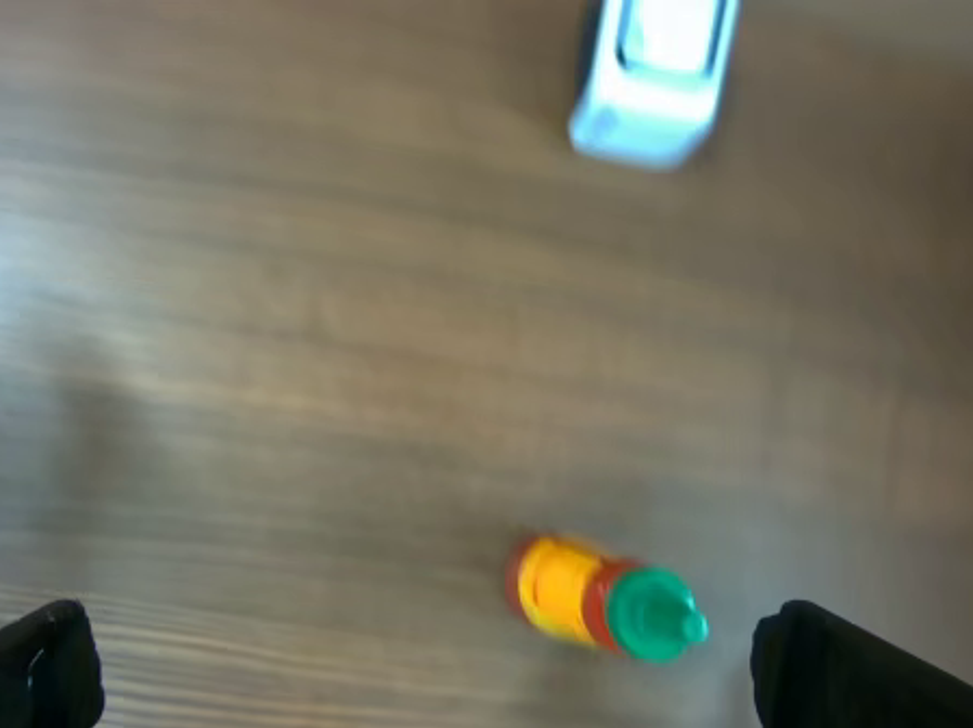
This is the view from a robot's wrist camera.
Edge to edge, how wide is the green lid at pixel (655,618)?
0.039 m
